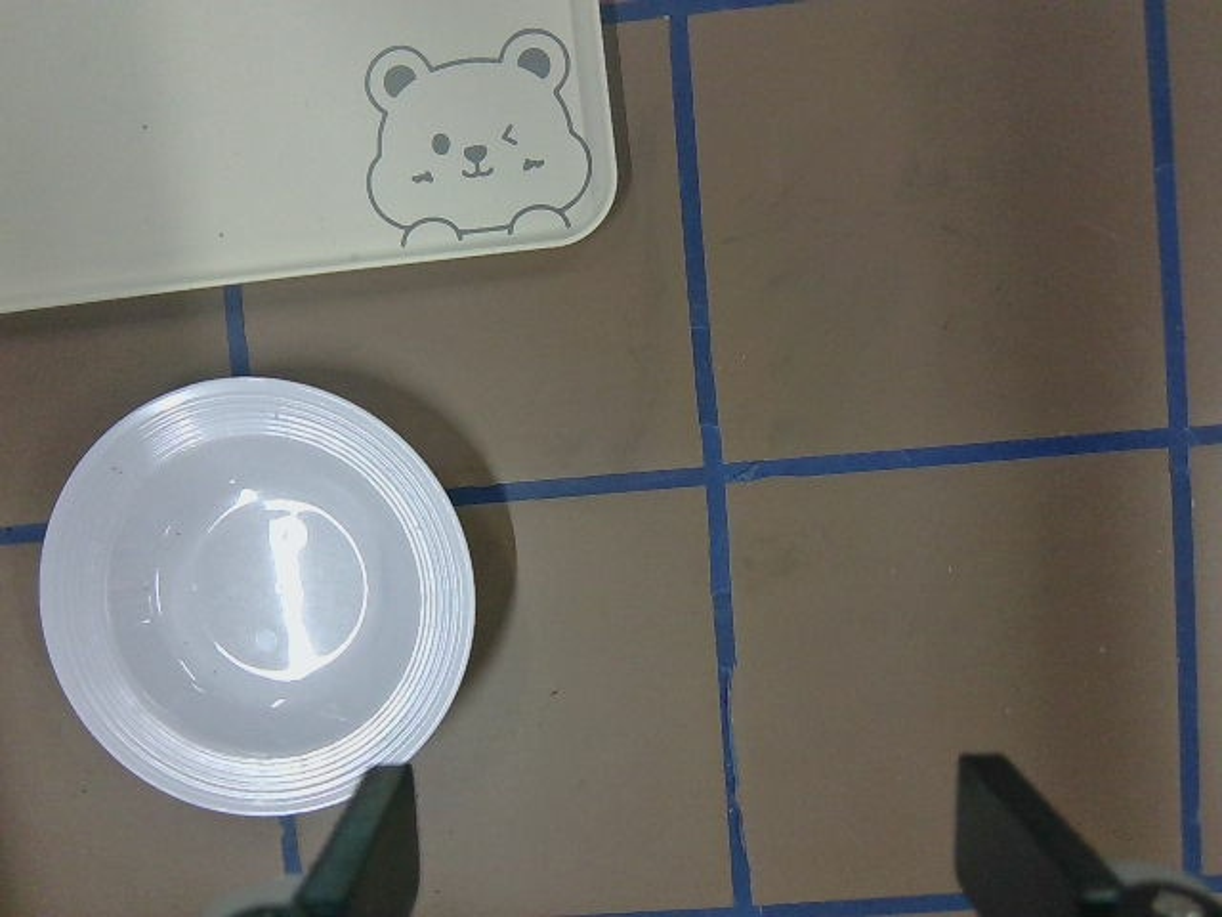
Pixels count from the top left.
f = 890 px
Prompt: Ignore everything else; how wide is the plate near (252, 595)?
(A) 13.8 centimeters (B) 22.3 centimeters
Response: (B) 22.3 centimeters

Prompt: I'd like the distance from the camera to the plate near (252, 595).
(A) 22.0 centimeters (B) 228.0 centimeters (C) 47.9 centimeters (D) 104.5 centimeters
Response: (C) 47.9 centimeters

